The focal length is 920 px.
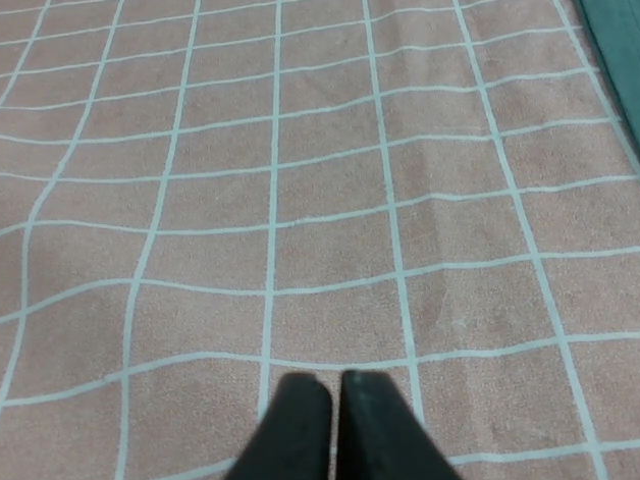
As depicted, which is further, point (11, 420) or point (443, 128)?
point (443, 128)

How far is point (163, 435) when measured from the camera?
0.29 m

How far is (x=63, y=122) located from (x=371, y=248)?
187 millimetres

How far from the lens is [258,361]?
304 mm

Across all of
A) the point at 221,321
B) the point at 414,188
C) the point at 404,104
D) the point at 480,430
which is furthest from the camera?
the point at 404,104

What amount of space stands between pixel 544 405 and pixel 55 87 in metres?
0.31

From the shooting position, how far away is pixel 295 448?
9.4cm

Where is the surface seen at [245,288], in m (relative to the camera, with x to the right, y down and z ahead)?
(-0.027, 0.018, 0.333)

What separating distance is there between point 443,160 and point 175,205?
0.11m

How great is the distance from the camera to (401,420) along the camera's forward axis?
0.332 feet

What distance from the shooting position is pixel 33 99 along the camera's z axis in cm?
46.7

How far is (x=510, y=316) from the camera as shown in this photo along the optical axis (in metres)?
0.30

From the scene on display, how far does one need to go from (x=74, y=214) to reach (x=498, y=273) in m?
0.17

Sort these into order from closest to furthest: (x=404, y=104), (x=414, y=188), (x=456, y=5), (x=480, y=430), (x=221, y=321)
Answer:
1. (x=480, y=430)
2. (x=221, y=321)
3. (x=414, y=188)
4. (x=404, y=104)
5. (x=456, y=5)

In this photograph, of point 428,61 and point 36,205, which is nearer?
point 36,205

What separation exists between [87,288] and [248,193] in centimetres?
7.7

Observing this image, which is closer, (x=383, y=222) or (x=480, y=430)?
(x=480, y=430)

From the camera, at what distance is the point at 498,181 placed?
358 mm

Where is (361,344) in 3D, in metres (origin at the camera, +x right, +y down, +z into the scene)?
(0.014, 0.035, 0.305)

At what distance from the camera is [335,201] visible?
36.5 centimetres

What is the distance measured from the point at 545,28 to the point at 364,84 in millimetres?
94

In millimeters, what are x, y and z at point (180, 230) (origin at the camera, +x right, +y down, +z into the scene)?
(-55, -4, 364)

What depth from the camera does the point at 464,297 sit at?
31.4cm
